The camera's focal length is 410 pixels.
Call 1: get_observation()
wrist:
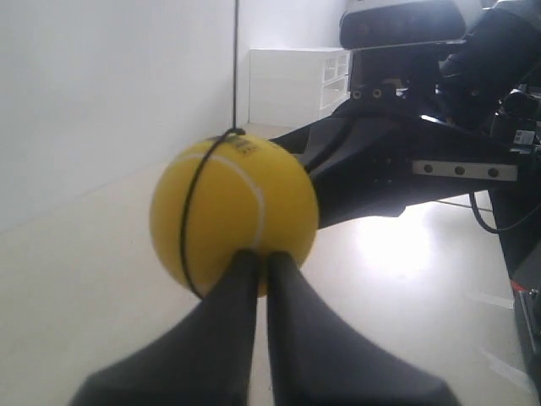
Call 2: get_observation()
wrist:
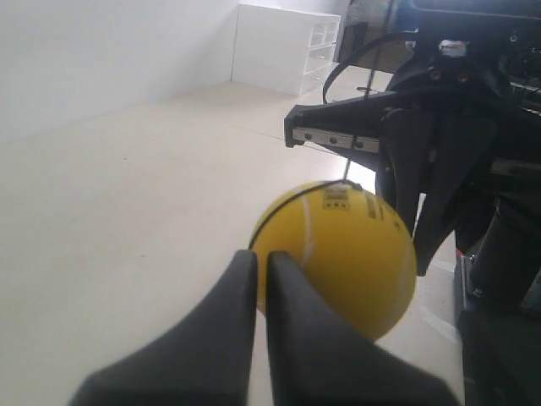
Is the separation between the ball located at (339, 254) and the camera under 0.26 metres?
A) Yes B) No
A
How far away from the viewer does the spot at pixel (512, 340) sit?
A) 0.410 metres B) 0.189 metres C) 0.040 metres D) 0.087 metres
A
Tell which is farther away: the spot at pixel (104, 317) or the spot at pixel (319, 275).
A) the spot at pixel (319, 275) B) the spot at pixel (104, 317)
B
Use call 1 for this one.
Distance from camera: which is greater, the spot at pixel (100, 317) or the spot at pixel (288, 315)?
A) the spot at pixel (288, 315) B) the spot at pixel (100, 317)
B
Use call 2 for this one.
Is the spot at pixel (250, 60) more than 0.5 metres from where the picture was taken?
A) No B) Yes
B
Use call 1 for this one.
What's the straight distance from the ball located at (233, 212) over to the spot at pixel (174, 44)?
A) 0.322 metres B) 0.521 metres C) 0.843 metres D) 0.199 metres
C
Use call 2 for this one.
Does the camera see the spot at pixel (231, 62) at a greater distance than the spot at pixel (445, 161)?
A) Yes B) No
A
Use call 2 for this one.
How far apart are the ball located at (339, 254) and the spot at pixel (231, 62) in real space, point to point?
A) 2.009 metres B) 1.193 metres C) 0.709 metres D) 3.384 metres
B
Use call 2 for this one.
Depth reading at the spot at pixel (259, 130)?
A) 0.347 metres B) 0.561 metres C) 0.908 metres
C
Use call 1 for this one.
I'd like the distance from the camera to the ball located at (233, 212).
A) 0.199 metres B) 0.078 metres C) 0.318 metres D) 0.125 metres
D
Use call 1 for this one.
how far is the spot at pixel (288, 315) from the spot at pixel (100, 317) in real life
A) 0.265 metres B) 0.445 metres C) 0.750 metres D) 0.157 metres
B
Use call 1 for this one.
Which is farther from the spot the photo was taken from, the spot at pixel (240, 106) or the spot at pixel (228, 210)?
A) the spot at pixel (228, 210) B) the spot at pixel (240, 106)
B
